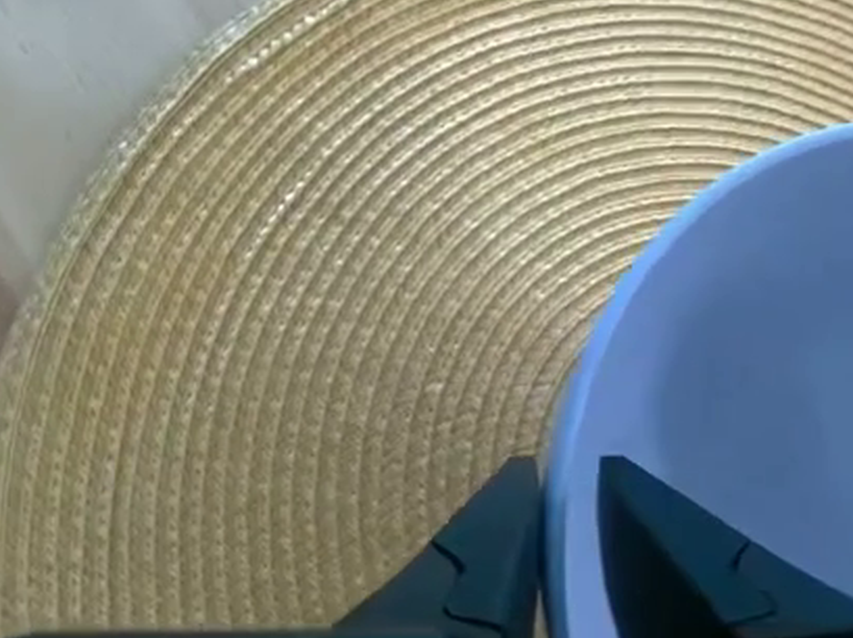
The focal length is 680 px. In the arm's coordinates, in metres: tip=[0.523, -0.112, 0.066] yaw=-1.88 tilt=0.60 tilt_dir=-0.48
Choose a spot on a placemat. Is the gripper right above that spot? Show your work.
Placemat: pixel (249, 347)
Where the gripper would land: (527, 498)
Gap right in the picture ≈ -0.068 m
Gap up in the picture ≈ 0.034 m
Picture right, in the arm's axes = (cos(yaw), sin(yaw)) = (cos(-1.88), sin(-1.88)) = (-0.304, -0.953)
Picture up, in the arm's axes = (-sin(yaw), cos(yaw)) = (0.953, -0.304)
Move = gap right × picture right + gap up × picture up = -0.068 × (-0.304, -0.953) + 0.034 × (0.953, -0.304) = (0.053, 0.054) m
New position = tip + move = (0.523, -0.112) + (0.053, 0.054) = (0.576, -0.058) m
Length of the move = √(0.053² + 0.054²) = 0.076 m
Lined up (within 0.02 m)? 0.076 ≥ 0.02, so no
